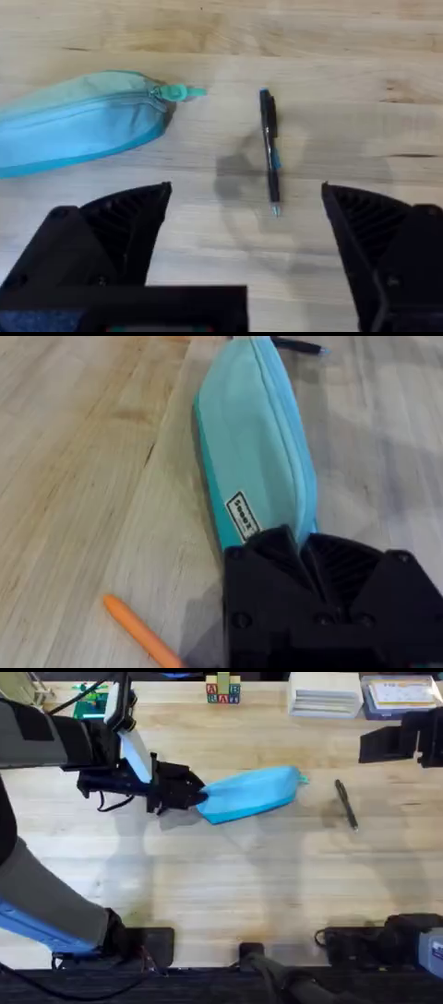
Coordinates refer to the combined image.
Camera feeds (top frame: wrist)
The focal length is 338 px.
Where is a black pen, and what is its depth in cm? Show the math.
Position in the image: (269, 152)
Edge pixels: (266, 88), (276, 215)
Size in pixels = √((276 - 266)² + (215 - 88)²) = 127 px
Real size ≈ 14.6 cm
Depth = focal length · real size / size in pixels = 338 · 14.6 / 127 = 38.9 cm
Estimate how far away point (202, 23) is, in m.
0.386
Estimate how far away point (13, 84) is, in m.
0.405
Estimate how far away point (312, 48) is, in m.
0.380
